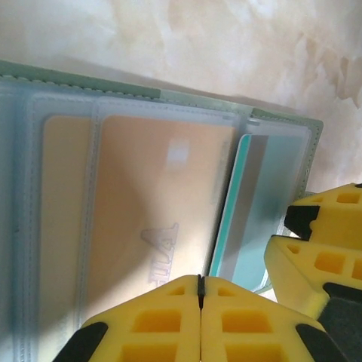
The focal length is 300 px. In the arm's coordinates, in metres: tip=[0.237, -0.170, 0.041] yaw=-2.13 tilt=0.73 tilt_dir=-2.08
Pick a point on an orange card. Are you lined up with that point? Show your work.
Orange card: at (151, 188)
Going straight down, the gripper lands at: (156, 254)
Gap right in the picture ~ 0.000 m
Gap up in the picture ~ 0.027 m
Picture right, in the arm's axes = (cos(yaw), sin(yaw)) = (cos(-2.13), sin(-2.13)) = (-0.531, -0.848)
Picture up, in the arm's axes = (-sin(yaw), cos(yaw)) = (0.848, -0.531)
Move = gap right * picture right + gap up * picture up = 0.000 * (-0.531, -0.848) + 0.027 * (0.848, -0.531) = (0.023, -0.014) m
Target = tip + move = (0.237, -0.170) + (0.023, -0.014) = (0.260, -0.184) m
Distance to move = sqrt(0.023**2 + (-0.014)**2) = 0.027 m
Lined up (within 0.02 m)? 0.027 >= 0.02, so no
